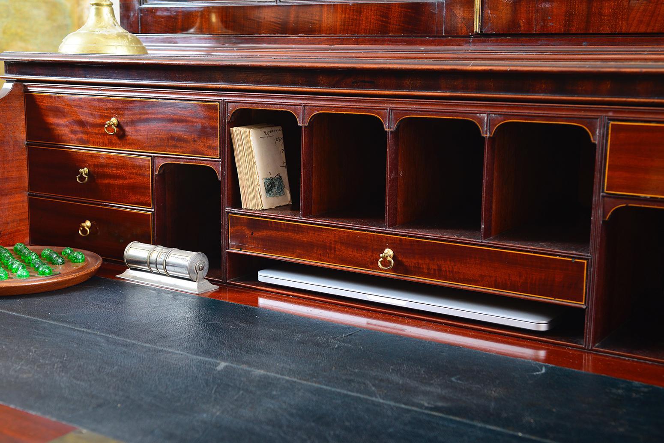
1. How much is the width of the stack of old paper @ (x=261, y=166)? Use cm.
6
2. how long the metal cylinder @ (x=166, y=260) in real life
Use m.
0.10
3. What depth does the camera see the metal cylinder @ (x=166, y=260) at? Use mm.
1421
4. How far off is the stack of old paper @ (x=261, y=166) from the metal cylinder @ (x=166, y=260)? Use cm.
16
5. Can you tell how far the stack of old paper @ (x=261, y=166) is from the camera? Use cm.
140
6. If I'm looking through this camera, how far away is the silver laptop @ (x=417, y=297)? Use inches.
52
